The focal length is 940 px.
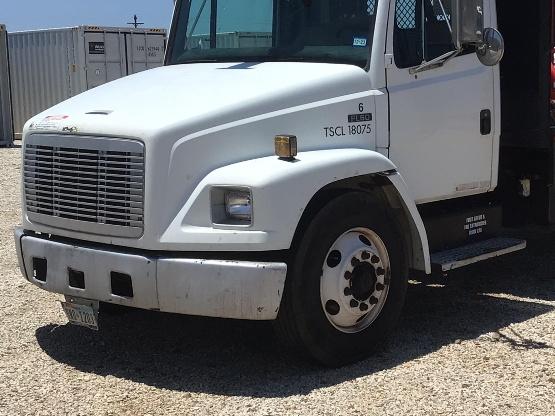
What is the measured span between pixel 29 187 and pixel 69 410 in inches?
56.6

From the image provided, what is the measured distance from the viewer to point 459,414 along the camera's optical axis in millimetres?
4814

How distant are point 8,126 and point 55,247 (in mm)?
18169

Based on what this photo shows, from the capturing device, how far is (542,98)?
6.78 metres

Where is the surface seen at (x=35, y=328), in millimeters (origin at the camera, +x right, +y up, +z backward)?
(-1711, -858, -6927)

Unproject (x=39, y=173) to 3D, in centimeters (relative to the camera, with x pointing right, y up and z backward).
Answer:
(-142, 21, -584)

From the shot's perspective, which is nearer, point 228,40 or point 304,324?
point 304,324

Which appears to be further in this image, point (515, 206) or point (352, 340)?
point (515, 206)

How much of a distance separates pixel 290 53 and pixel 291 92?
667 millimetres

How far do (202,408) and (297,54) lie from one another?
90.7 inches

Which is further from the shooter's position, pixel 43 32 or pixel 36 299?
pixel 43 32

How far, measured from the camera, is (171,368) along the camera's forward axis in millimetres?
5855

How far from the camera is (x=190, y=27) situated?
6733mm

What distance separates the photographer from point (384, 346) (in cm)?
586

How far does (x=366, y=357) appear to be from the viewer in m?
5.75

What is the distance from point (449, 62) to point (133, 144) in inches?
88.5

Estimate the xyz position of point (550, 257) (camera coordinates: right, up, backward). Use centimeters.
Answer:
(259, -47, -871)

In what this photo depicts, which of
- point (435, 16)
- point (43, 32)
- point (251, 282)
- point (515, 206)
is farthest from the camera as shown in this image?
point (43, 32)

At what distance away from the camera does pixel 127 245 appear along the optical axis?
5364 millimetres

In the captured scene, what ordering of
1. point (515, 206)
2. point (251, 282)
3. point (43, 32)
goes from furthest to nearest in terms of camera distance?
point (43, 32) > point (515, 206) > point (251, 282)

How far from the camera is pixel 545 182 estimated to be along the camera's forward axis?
6.97 meters

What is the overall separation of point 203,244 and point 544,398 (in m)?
2.03

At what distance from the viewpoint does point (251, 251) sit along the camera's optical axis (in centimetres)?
517
